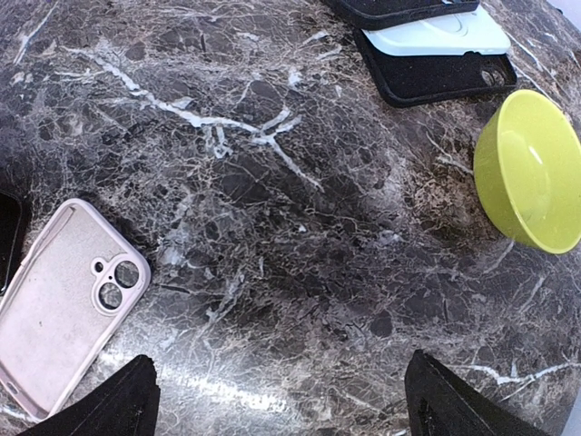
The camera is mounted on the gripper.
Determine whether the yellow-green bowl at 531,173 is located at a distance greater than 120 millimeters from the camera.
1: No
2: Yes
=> 2
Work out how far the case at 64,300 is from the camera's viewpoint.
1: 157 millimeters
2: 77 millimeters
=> 1
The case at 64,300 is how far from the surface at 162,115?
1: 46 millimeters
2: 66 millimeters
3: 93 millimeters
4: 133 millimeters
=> 4
